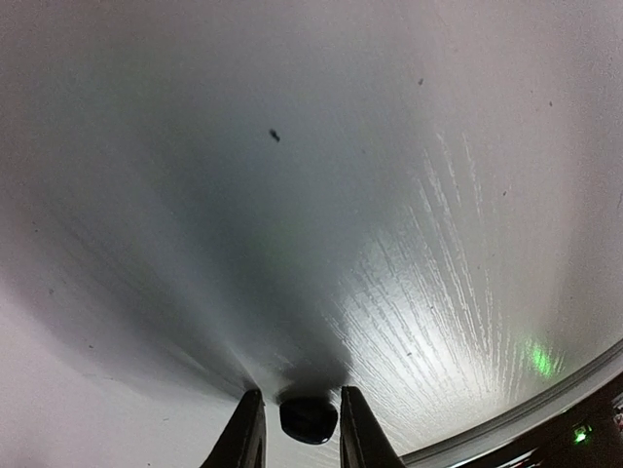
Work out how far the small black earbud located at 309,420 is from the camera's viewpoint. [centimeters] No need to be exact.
9
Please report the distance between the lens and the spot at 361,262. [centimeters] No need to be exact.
7
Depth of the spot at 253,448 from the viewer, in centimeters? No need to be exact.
7
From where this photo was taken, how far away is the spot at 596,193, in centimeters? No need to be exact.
6
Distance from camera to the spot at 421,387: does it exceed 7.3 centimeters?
yes
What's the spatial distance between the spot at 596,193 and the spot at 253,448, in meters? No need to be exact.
0.11
